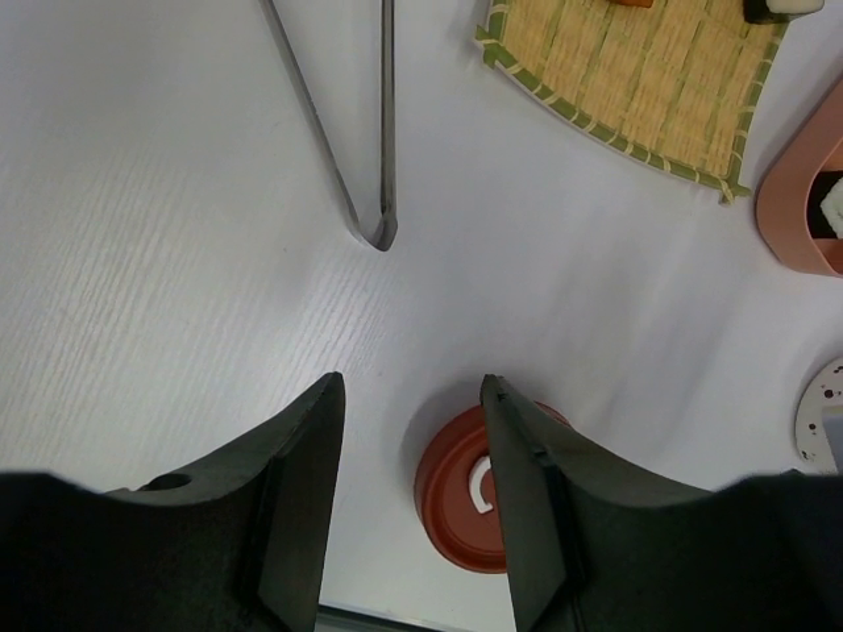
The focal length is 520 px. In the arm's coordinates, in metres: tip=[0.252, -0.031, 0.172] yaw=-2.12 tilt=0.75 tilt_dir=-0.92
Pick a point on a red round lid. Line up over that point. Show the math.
Red round lid: pixel (455, 483)
Spot straight below the gripper: (330, 306)
Error right in the image: about 0.071 m
Error up in the image: about -0.111 m
Image right, in the arm's axes = (cos(yaw), sin(yaw)) = (cos(-2.12), sin(-2.12)) = (-0.522, -0.853)
Image up, in the arm's axes = (-sin(yaw), cos(yaw)) = (0.853, -0.522)
Move = error right * image right + error up * image up = 0.071 * (-0.522, -0.853) + (-0.111) * (0.853, -0.522) = (-0.132, -0.003) m
Goal = tip + move = (0.252, -0.031) + (-0.132, -0.003) = (0.120, -0.034) m
Length of the move = sqrt((-0.132)^2 + (-0.003)^2) = 0.132 m
Lined up before the move (within 0.02 m)? 0.132 >= 0.02, so no
